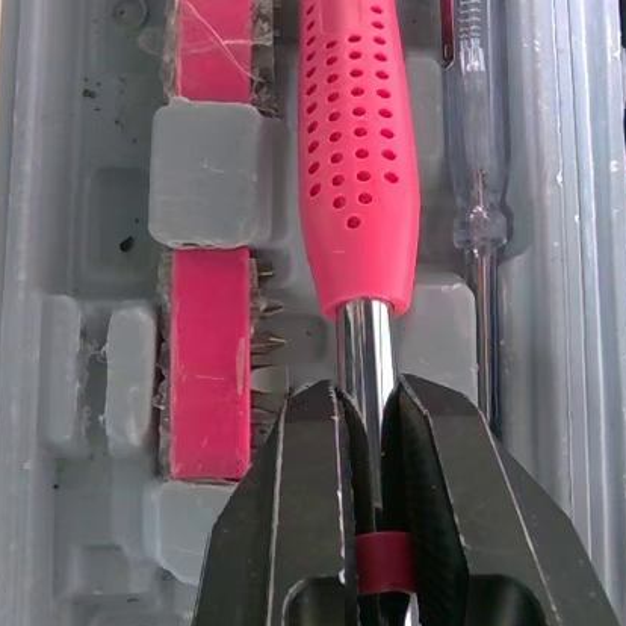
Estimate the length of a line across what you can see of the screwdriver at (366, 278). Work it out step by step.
Physical size: about 1.6 cm
Opposite edges: (315, 280), (413, 278)
Size in pixels = sqrt((413 - 315)^2 + (280 - 278)^2) = 98 px
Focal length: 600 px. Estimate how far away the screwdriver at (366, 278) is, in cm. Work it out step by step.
Distance = focal length * physical size / size in pixels = 600 * 1.6 / 98 = 9.8 cm
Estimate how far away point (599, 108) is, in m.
0.125
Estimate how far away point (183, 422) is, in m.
0.118
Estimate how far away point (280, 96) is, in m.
0.127
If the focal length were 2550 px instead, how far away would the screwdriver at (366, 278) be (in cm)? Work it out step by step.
Distance = focal length * physical size / size in pixels = 2550 * 1.6 / 98 = 41.6 cm
